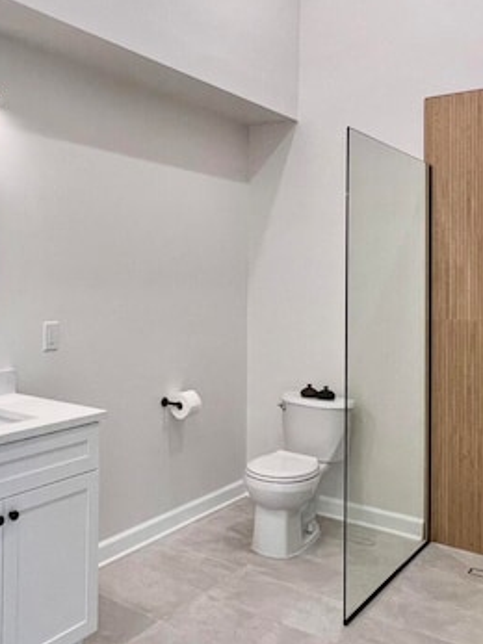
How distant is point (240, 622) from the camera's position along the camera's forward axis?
272 cm

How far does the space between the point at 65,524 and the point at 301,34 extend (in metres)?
2.99

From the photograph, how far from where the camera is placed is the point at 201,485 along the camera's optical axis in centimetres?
381

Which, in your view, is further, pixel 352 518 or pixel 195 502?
pixel 195 502

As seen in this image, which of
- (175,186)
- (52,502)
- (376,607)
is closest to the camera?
(52,502)

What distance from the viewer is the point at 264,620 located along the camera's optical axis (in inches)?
108

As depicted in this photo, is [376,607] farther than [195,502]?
No

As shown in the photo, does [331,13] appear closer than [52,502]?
No

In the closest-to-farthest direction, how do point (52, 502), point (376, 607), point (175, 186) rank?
point (52, 502) < point (376, 607) < point (175, 186)

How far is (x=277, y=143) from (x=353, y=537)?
87.1 inches

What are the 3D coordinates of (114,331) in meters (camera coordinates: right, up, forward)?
(-0.62, -0.03, 3.18)

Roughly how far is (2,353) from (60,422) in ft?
2.09

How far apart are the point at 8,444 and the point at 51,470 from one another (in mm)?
208

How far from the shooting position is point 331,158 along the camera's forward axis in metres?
3.81

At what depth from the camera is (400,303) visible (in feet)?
10.6

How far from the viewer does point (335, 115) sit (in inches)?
148

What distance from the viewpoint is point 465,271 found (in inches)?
133

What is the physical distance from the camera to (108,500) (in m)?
3.18

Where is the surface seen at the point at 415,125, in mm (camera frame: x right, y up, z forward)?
(883, 1032, 3492)

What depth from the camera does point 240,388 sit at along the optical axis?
4.11 metres

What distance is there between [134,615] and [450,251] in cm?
219

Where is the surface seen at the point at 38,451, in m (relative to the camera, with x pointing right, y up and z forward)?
(-0.65, -0.40, 2.12)

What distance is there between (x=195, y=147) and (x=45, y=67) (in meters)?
1.09
